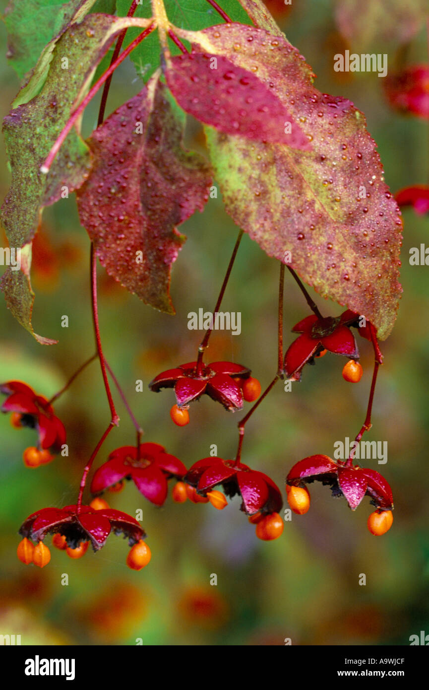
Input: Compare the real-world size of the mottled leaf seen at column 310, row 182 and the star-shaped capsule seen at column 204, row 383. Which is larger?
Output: mottled leaf
